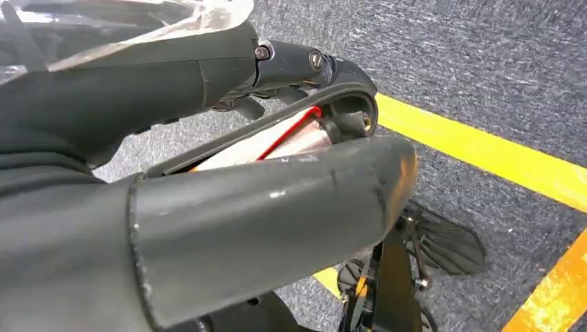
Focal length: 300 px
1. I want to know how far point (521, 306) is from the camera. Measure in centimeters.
54.4 cm or so.
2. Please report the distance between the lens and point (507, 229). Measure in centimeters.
Somewhere near 55.5 cm.
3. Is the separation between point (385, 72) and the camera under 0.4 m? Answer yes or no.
no
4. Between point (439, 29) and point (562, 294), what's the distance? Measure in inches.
Looks like 21.3 in.
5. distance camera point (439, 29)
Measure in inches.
I'd say 24.5 in.
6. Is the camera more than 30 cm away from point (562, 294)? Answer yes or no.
yes
